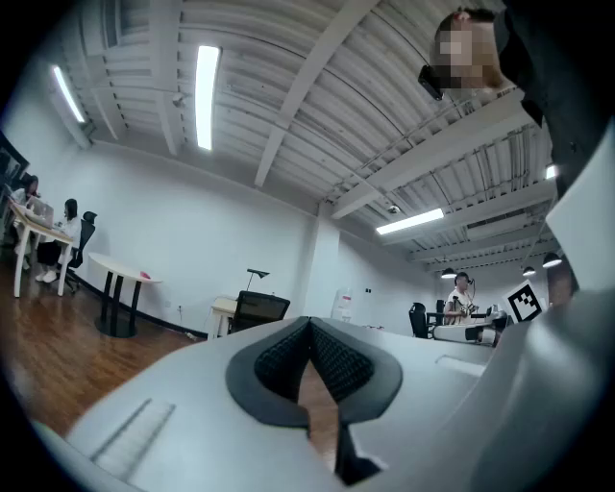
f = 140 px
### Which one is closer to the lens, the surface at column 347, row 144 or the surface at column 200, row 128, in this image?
The surface at column 200, row 128.

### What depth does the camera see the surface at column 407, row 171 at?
1.59 meters.

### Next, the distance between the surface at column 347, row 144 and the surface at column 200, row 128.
1.91 meters.

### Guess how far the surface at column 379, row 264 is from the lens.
3.93 meters.

